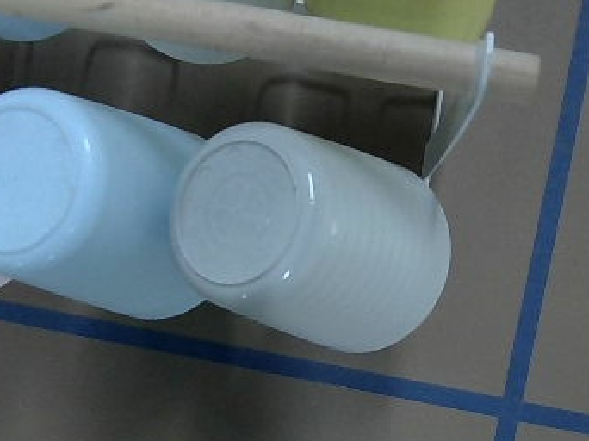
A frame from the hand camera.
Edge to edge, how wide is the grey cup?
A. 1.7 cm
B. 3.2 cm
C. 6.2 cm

C

